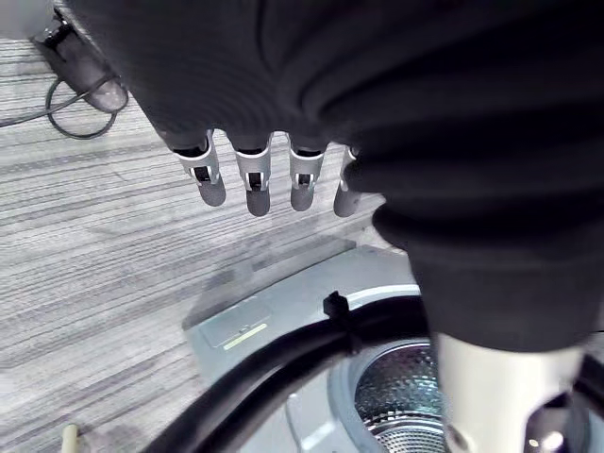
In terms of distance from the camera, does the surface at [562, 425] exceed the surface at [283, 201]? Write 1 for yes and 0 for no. 0
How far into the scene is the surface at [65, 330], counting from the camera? ~20.7 inches.
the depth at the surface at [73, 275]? ~20.1 inches.
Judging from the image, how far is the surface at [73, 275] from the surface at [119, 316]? ~4.5 inches.
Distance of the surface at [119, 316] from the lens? ~22.2 inches.
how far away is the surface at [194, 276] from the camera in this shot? ~24.2 inches.
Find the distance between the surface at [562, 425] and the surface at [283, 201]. ~24.4 inches.
